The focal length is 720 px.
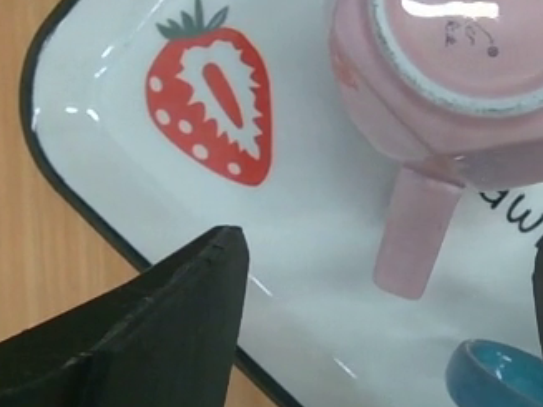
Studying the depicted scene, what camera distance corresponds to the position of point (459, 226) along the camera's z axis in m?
0.243

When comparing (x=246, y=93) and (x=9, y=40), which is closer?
(x=246, y=93)

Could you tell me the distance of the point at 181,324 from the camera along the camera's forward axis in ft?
0.368

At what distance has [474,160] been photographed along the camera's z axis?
141mm

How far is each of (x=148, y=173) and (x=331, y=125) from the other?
70 mm

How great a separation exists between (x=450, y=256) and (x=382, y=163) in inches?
1.58

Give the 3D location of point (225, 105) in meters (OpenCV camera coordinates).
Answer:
(-0.016, -0.035, 0.262)

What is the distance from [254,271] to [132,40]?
0.095 metres

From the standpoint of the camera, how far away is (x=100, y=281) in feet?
0.937

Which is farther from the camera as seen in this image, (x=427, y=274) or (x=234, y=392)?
(x=234, y=392)

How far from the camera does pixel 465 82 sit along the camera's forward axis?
0.133 m

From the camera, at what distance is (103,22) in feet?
0.870

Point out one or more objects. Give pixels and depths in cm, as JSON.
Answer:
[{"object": "inverted pale pink mug", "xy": [494, 2], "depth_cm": 13.1}]

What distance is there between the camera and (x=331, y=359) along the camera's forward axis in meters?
0.257

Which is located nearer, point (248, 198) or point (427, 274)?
point (427, 274)

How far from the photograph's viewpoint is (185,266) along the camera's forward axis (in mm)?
123

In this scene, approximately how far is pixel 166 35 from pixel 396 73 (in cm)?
14.7

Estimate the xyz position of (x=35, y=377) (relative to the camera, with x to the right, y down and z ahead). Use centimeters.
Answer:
(-2.3, 1.7, 7.8)
